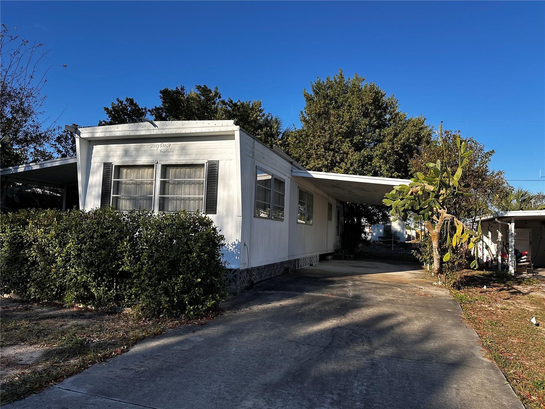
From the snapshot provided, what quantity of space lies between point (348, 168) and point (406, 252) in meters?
8.18

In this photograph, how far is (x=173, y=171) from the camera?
7.56 metres

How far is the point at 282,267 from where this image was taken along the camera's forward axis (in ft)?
32.3

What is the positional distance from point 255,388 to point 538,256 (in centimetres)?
1667

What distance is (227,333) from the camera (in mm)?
4695

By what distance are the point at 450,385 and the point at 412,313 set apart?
270cm

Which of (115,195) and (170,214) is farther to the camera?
(115,195)

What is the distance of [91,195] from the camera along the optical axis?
8.00m

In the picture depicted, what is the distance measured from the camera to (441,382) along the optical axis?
3.44 meters

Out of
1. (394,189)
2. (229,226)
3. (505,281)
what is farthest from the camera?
(505,281)

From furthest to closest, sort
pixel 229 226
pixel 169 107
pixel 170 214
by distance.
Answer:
pixel 169 107 > pixel 229 226 > pixel 170 214

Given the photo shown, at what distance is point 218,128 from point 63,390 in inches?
194

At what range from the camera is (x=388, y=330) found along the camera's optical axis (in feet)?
16.6

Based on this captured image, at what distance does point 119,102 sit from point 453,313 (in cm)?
1914

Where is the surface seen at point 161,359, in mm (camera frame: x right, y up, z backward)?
(-1156, -1611, -3777)

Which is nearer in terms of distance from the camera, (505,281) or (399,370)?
(399,370)

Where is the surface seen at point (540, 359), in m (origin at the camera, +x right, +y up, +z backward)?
(3.07, -1.77, -4.15)

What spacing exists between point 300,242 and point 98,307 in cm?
684

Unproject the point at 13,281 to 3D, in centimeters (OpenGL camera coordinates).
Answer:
(-433, -128, -606)

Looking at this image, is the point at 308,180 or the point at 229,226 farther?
the point at 308,180

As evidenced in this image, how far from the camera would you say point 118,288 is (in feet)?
17.9

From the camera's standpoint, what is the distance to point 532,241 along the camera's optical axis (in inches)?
594

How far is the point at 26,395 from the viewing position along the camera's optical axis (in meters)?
2.92
